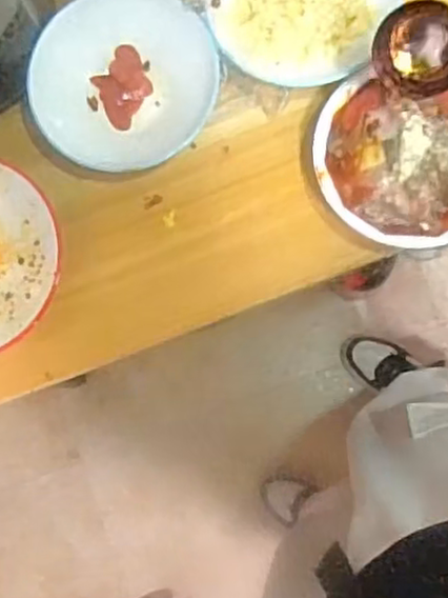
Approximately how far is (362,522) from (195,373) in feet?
2.56

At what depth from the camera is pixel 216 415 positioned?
1422mm

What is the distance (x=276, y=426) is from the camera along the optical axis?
4.678ft

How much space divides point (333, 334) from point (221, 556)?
47.9 cm

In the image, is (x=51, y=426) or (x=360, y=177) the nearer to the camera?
(x=360, y=177)

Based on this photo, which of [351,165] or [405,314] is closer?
[351,165]

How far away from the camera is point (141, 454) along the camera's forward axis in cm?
140.4

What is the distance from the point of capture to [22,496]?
1396 mm

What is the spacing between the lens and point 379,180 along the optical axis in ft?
2.12

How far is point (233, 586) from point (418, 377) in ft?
1.89

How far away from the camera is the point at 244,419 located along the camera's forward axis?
142.4cm

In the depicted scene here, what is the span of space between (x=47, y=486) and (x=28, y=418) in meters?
0.14

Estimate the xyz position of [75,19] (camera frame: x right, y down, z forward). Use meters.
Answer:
(-0.138, -0.258, 0.679)

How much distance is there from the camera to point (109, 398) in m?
1.41

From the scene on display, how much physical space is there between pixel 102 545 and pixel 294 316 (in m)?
0.58

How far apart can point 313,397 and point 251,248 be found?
0.78 m

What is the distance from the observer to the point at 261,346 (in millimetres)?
1419

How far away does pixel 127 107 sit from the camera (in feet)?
2.28

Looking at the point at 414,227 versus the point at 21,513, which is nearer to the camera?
the point at 414,227

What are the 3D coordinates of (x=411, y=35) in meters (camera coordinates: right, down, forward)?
(0.138, -0.194, 0.554)

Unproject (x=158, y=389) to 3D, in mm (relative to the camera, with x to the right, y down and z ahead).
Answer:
(-127, 173, 1404)
